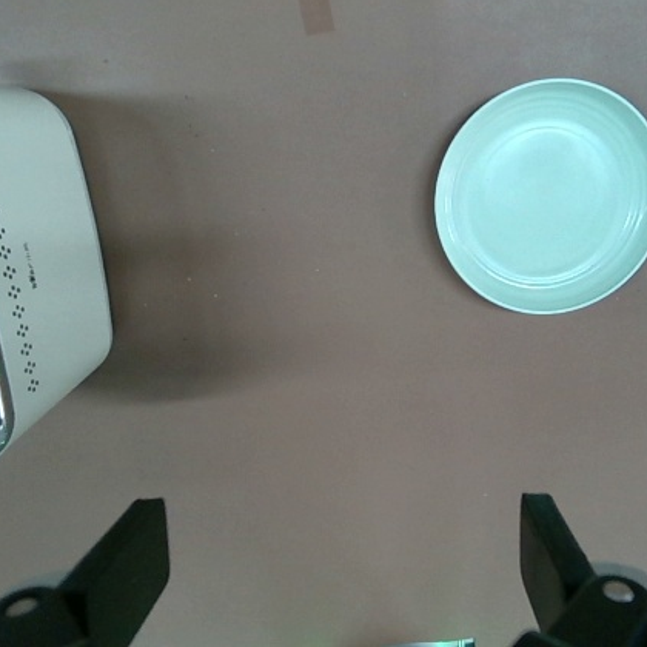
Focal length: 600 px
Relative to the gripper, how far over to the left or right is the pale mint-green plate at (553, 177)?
right 155 mm
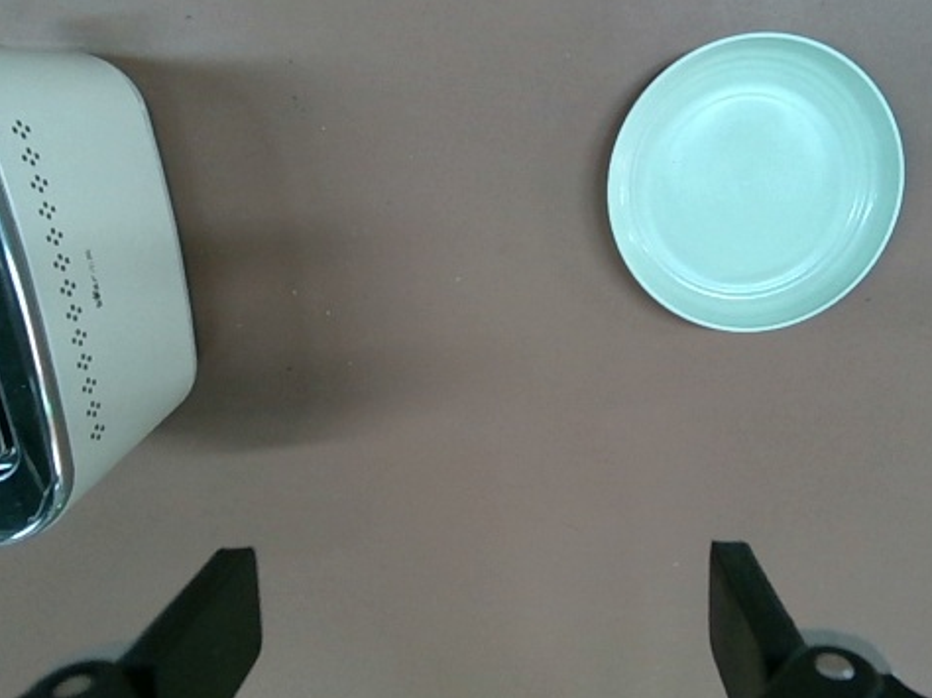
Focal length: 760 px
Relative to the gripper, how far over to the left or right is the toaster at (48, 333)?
left 226 mm
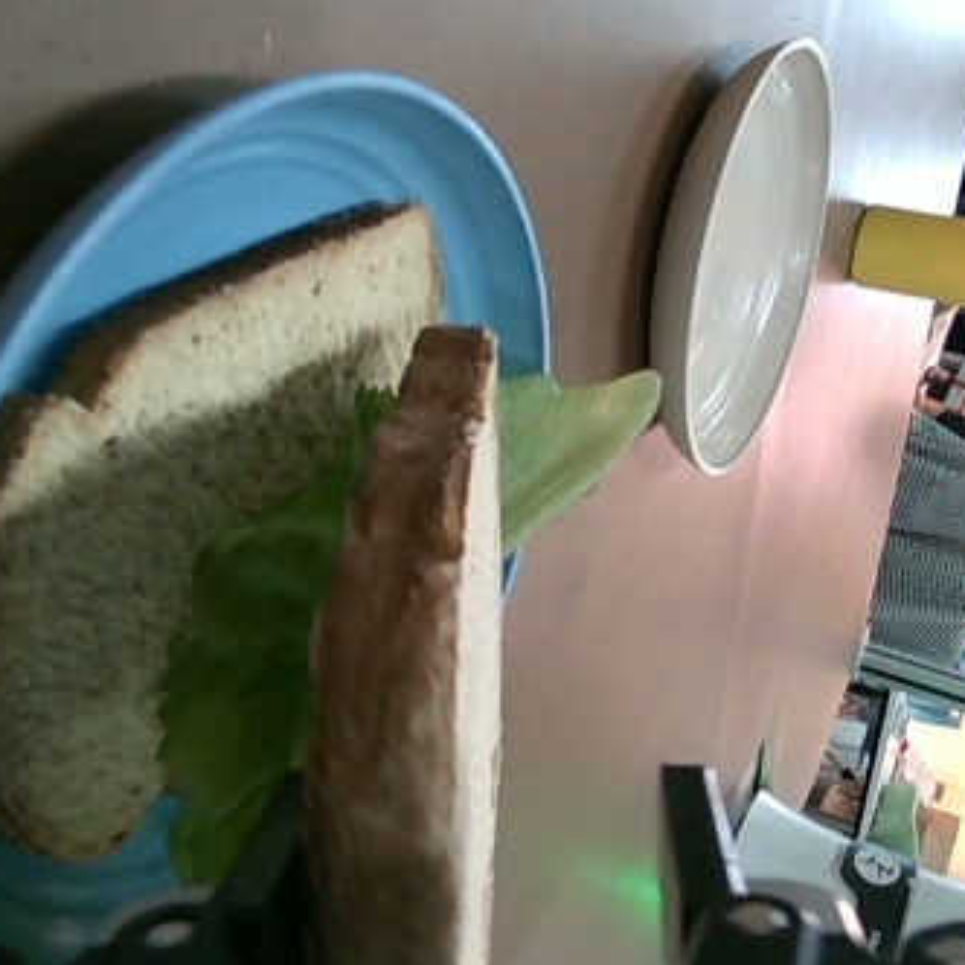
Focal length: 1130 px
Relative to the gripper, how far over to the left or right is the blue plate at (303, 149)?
left 47 mm
